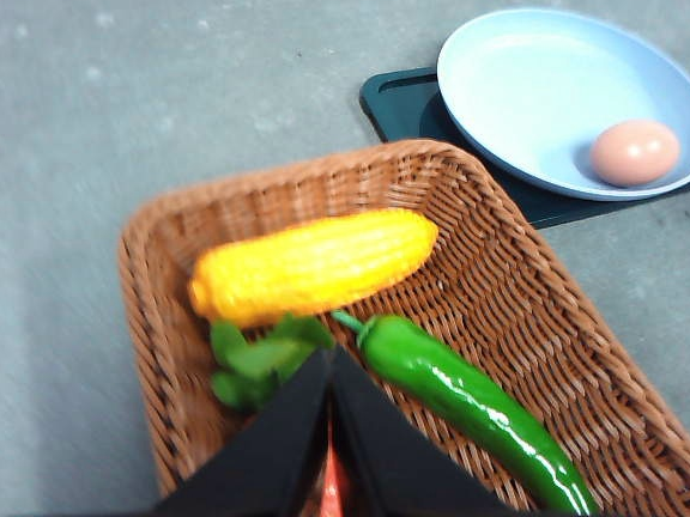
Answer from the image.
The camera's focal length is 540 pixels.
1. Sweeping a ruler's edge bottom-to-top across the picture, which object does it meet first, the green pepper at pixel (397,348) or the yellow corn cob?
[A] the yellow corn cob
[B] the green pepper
[B] the green pepper
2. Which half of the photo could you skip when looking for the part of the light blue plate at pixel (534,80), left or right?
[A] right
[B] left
[B] left
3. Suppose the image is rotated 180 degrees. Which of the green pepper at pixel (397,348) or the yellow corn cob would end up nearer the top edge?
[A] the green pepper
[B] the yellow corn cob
[A] the green pepper
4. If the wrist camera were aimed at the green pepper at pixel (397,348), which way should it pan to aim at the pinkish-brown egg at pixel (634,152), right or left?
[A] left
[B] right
[B] right
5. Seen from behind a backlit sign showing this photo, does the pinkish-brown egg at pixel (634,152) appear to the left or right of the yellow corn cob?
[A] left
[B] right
[A] left
